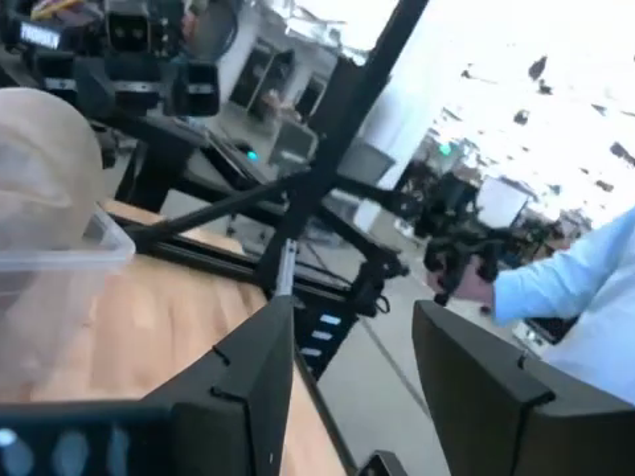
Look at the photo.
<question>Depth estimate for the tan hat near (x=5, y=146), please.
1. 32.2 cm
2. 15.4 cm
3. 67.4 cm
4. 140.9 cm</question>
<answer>1. 32.2 cm</answer>
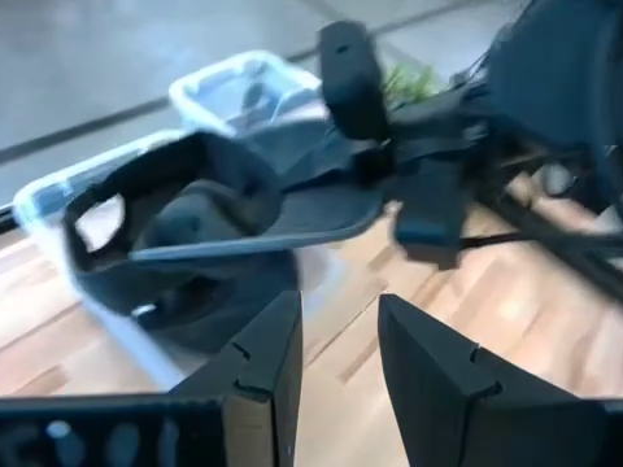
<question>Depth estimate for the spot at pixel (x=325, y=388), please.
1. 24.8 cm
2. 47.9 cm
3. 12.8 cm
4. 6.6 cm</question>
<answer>2. 47.9 cm</answer>
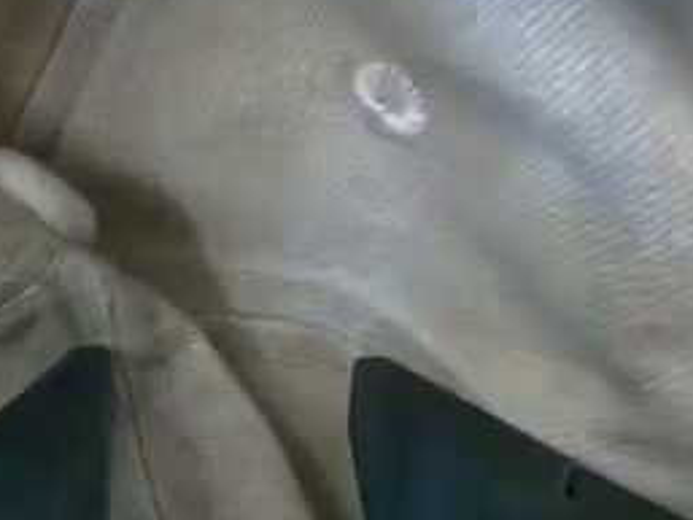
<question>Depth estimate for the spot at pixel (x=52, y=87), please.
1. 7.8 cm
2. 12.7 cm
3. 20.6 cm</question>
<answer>2. 12.7 cm</answer>
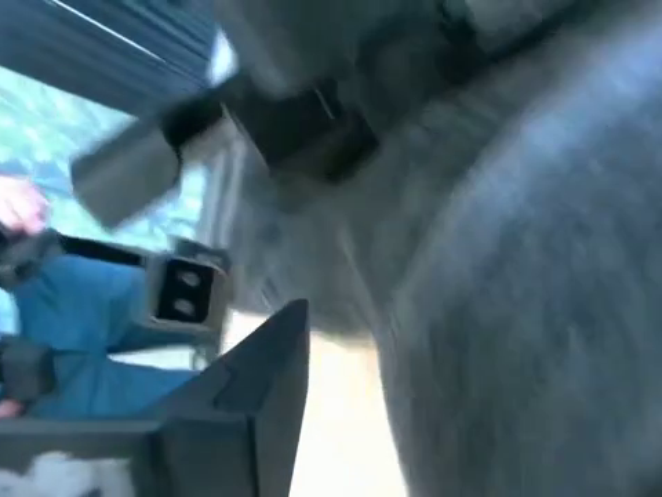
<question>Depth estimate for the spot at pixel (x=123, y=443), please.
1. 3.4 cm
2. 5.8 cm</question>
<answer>1. 3.4 cm</answer>
